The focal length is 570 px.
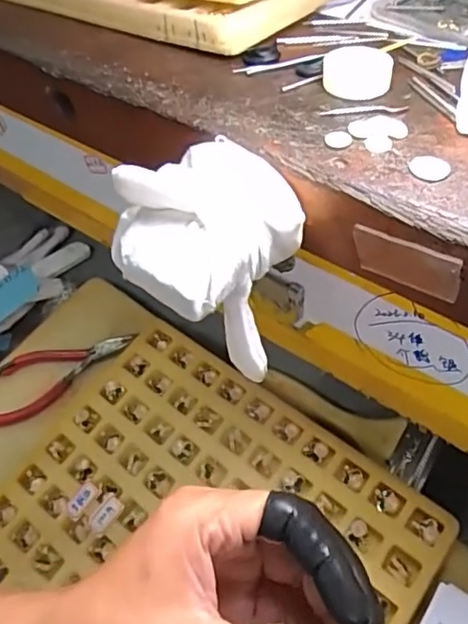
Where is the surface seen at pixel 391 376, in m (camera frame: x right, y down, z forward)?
(0.081, 0.032, 0.291)

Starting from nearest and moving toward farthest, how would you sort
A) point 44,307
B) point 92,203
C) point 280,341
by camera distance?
point 280,341, point 92,203, point 44,307

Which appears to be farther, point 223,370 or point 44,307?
point 44,307

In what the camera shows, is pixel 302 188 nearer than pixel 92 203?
Yes

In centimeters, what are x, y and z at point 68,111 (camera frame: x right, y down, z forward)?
(-9.0, -10.9, 30.8)

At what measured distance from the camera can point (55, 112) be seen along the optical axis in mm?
318

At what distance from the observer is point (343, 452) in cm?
37.1

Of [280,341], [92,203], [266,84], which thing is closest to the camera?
[266,84]

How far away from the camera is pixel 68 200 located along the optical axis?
0.414m

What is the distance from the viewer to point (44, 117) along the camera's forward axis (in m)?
0.328

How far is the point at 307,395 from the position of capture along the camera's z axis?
1.387 ft

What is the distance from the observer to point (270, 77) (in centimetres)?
27.2

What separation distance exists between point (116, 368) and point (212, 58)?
0.250m

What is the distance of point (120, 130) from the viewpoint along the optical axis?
0.286 metres

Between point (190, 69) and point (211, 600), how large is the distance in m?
0.246

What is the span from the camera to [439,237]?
196mm

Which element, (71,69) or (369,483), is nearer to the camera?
(71,69)

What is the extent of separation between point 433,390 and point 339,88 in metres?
0.152

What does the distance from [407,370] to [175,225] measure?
13.7cm

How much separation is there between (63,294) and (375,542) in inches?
13.17

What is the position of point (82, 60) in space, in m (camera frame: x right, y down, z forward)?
(-0.079, -0.132, 0.294)

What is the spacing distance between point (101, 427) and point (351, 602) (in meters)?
0.236

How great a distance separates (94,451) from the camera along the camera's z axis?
41.9 centimetres
